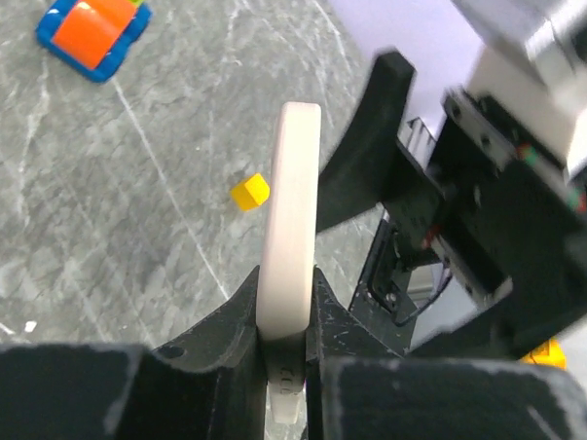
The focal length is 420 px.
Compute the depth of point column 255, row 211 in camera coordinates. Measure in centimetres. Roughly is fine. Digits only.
43
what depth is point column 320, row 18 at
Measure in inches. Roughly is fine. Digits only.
24
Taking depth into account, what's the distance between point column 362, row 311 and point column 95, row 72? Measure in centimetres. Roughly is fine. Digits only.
37
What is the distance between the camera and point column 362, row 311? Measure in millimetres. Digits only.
508
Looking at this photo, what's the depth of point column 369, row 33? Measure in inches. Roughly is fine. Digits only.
27
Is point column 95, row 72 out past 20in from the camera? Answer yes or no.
no
